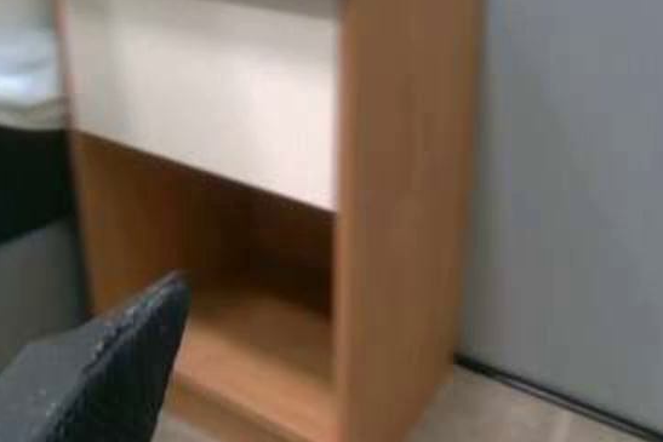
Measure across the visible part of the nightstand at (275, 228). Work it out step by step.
Real size ≈ 49.5 cm
Opposite edges: (80, 215), (466, 241)
Apparent size = √((466 − 80)² + (241 − 215)²) = 387 px
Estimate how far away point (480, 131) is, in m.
0.781
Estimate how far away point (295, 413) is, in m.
0.691
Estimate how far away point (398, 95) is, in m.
0.579
